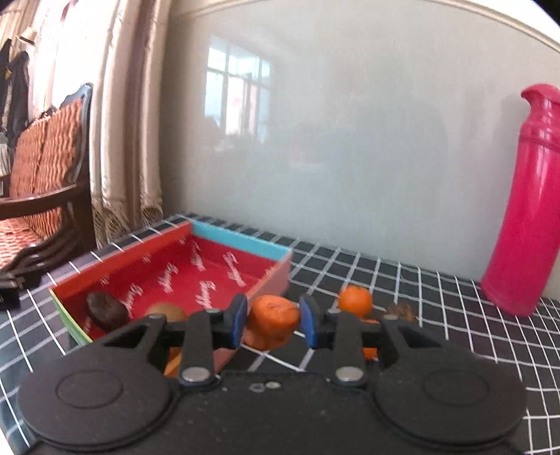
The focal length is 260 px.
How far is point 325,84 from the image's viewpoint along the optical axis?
42.8 cm

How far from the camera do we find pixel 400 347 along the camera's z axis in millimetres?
66

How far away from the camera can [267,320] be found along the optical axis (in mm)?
125

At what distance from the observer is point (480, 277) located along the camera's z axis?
40.0 centimetres

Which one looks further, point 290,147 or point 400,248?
point 290,147

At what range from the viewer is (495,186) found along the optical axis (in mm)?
344

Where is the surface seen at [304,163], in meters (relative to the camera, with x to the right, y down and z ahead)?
(0.058, -0.147, 0.499)

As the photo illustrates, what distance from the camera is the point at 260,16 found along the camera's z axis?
0.42 m

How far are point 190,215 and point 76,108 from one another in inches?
23.00

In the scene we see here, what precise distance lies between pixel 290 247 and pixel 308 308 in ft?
1.21

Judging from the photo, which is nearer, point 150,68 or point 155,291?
point 155,291

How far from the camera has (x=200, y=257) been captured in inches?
15.73

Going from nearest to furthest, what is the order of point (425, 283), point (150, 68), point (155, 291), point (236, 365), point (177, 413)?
point (177, 413), point (236, 365), point (155, 291), point (425, 283), point (150, 68)

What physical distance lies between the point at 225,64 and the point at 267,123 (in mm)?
191

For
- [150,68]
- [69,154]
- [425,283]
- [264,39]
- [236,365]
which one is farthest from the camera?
[69,154]

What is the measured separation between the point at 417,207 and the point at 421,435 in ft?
1.54

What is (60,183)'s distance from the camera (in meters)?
0.61

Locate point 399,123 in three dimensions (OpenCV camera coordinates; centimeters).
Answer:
(22.3, -20.6, 39.6)

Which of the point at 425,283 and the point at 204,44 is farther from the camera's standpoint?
the point at 204,44

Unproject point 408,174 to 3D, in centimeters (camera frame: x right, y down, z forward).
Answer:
(24.1, -11.7, 41.8)

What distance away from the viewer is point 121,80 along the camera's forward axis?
0.47 m

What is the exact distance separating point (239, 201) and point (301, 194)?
0.498 feet

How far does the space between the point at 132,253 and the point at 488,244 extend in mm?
595
